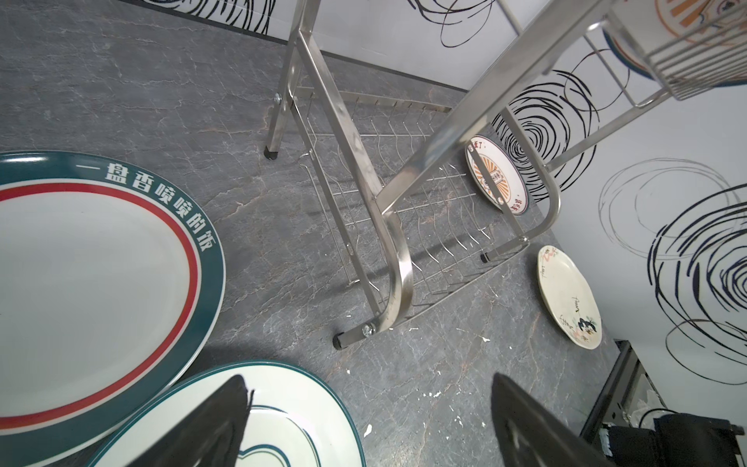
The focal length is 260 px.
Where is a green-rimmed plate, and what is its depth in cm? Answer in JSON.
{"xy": [113, 266], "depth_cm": 20.8}
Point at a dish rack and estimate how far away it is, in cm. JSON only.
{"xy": [354, 151], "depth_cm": 18.2}
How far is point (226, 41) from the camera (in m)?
0.365
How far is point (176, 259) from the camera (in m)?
0.229
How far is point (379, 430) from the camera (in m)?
0.266
